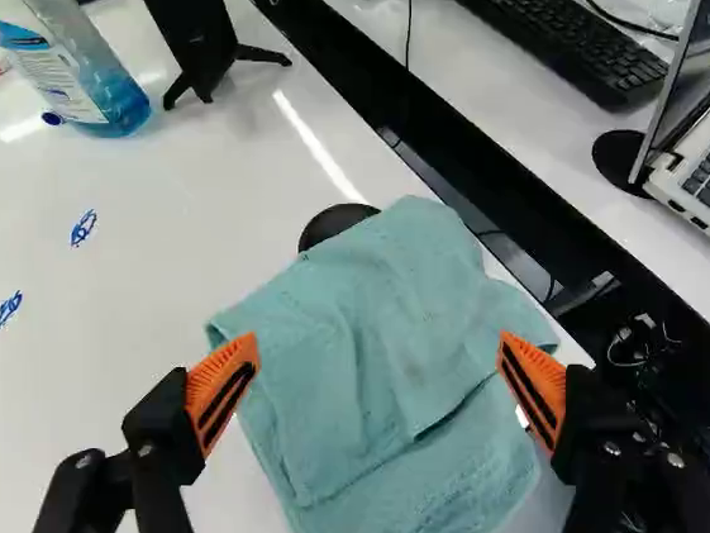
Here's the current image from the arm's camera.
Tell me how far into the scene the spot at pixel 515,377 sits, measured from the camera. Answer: Maybe 0.152 meters.
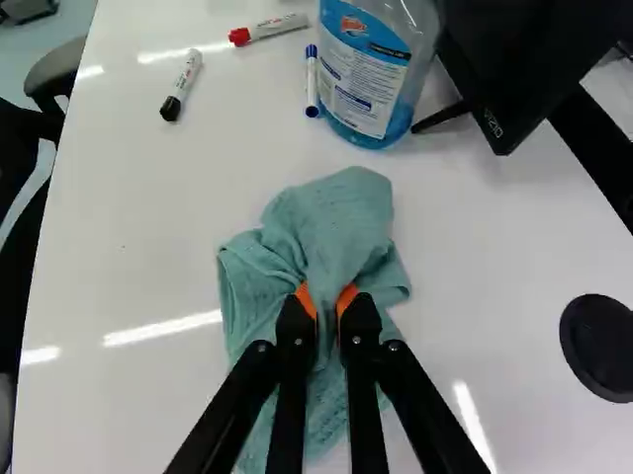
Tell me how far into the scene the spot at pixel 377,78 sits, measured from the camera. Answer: Maybe 0.198 meters.
